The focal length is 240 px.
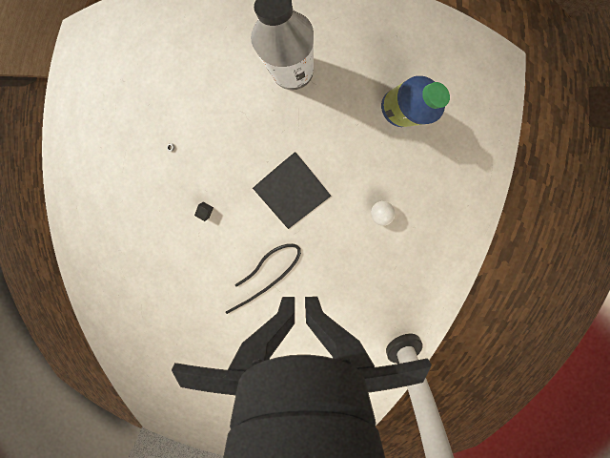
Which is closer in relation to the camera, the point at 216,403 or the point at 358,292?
the point at 358,292

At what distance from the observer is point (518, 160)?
954 mm

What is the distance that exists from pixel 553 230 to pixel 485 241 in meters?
1.55

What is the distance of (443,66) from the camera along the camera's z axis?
0.984 feet

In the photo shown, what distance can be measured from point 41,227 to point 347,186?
2500 millimetres

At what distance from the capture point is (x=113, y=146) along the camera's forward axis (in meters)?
0.36

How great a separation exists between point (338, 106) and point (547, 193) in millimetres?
1662

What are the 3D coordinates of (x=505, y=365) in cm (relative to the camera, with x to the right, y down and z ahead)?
(203.6, 138.8, 157.4)

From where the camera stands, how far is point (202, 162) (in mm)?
374

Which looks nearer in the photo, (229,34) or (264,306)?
(229,34)

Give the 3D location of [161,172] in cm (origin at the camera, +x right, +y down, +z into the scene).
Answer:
(-26.1, -10.3, 38.0)

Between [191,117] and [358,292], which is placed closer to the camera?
[191,117]

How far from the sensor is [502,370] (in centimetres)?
160.2

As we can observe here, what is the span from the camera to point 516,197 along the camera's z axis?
3.369 ft

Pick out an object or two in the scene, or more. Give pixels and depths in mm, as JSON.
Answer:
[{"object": "bottle", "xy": [284, 43], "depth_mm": 174}, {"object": "tile", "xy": [292, 191], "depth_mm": 385}, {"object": "cube", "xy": [203, 211], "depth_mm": 380}, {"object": "ball", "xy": [382, 213], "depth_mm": 356}]

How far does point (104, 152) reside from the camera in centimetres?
36.4

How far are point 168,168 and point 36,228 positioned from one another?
2.33m

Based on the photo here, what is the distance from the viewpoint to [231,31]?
0.29 metres
